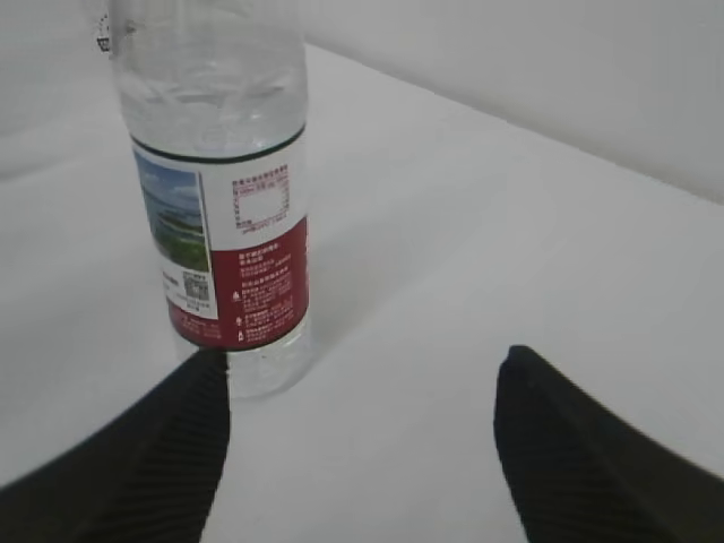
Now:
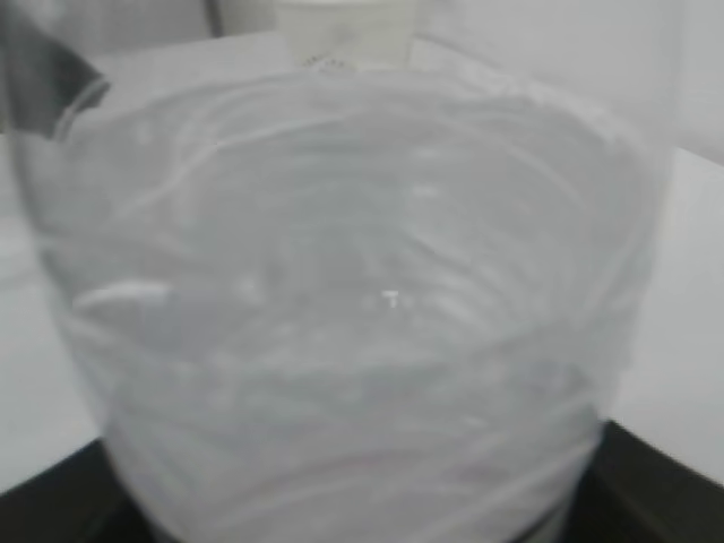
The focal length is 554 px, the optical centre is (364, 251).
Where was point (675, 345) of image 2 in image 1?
[381, 187]
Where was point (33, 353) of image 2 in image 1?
out of view
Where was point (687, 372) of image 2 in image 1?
[386, 199]
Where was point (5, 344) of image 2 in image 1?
out of view
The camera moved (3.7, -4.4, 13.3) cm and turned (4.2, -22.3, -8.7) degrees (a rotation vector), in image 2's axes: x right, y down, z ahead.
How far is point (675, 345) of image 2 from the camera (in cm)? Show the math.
Match in image 1: (381, 187)
Lens distortion: small
Corrected for the turn = (381, 187) rotated by (-4.2, 22.3, 8.7) degrees = (617, 245)
Shift in y = 245 - 345 = -100 px
Pixels from centre = 245 - 251 = -6 px
Depth = (focal length * move down - pixels from centre * move ahead) / shift = (554 * (-4.4) - (-6) * 13.3) / (-100) = (-2437.6 - (-79.8)) / (-100) = -2357.8 / (-100) = 23.6 cm
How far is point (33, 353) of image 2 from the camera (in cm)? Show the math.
Match in image 1: out of view, so can't triangulate
Estimated depth ~ 26.8 cm
